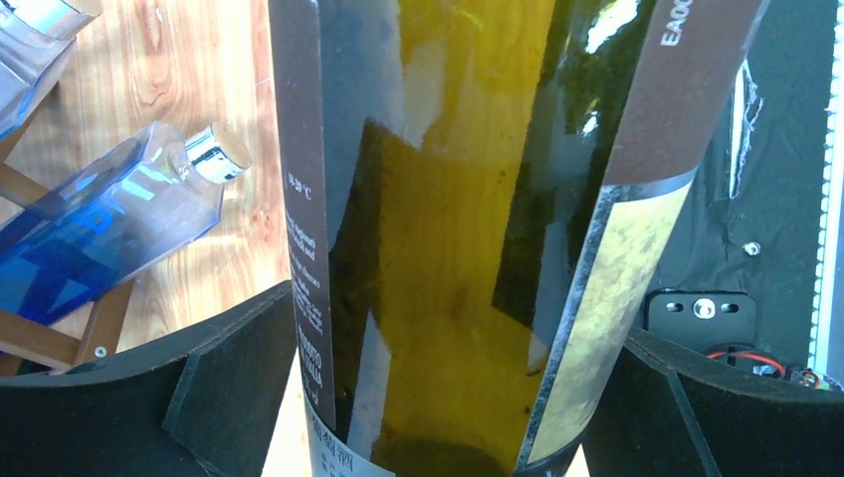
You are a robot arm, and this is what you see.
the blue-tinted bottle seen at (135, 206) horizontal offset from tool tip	0.182 meters to the left
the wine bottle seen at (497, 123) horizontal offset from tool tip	0.009 meters to the right
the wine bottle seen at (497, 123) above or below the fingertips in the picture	above
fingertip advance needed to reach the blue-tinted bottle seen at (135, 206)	0.100 meters
